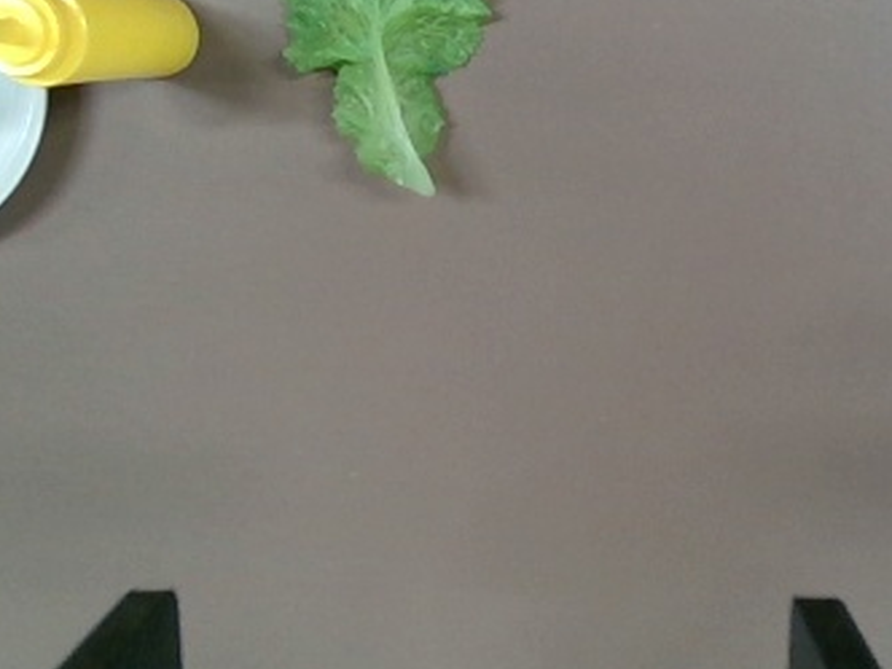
Where is the yellow squeeze bottle at (100, 30) relative to the lettuce leaf at (388, 12) in the image, left or right? left
Which vertical direction, in this photo, should the gripper move to put distance between itself and the lettuce leaf at (388, 12)? down
